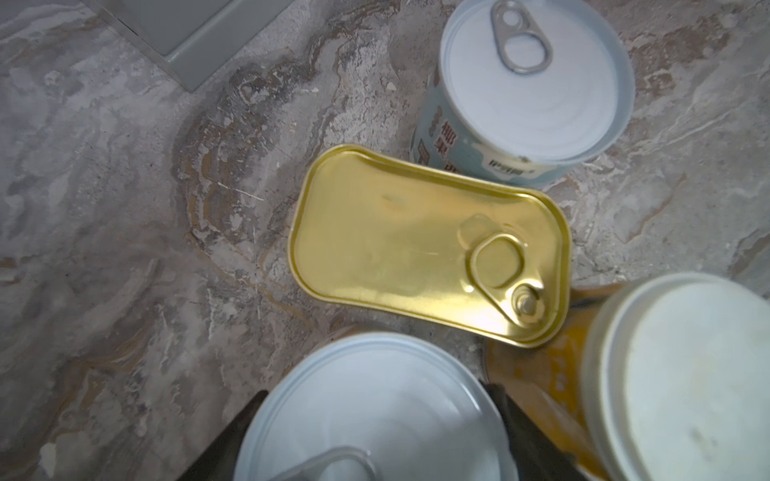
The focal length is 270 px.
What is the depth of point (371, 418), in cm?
7.5
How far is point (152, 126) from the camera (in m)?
0.149
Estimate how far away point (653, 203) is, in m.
0.166
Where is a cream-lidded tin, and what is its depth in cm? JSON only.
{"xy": [509, 124], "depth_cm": 9.7}
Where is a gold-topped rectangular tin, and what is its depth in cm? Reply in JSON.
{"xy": [410, 239], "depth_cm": 9.9}
